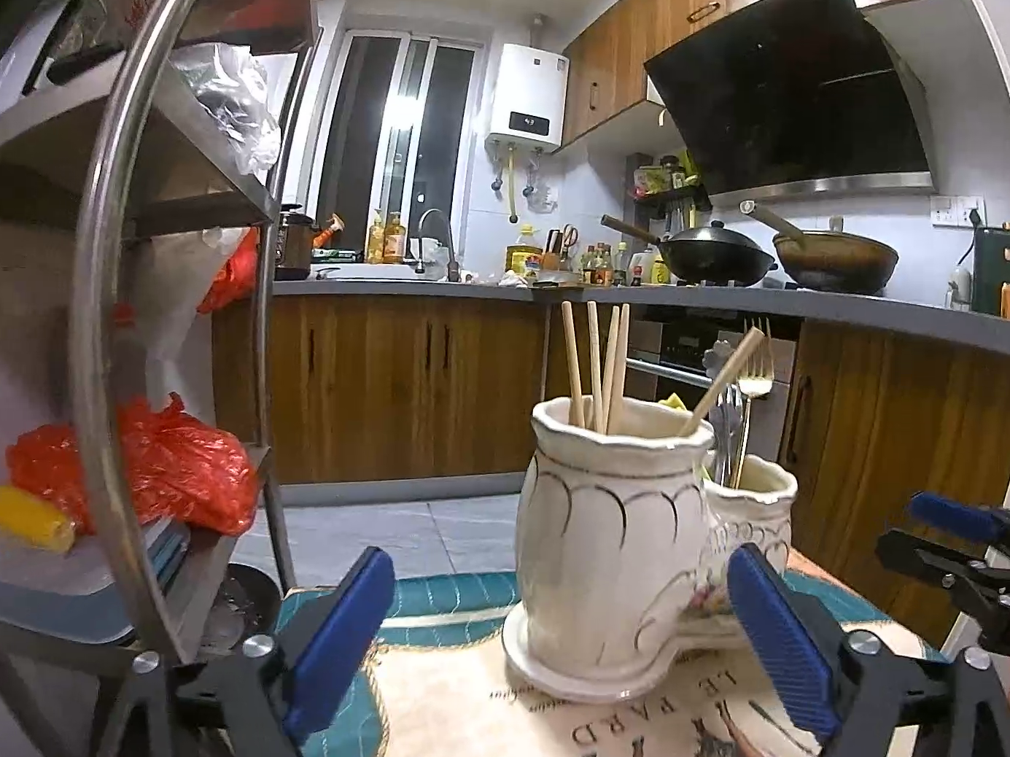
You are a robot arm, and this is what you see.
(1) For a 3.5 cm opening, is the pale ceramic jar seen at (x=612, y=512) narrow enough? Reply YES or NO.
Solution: NO
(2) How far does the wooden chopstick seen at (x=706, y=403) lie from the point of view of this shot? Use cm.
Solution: 19.8 cm from the camera.
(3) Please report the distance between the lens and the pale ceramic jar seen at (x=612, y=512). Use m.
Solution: Estimated at 0.176 m.
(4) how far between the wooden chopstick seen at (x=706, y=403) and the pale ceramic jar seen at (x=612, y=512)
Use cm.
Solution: Straight line: 6.8 cm.
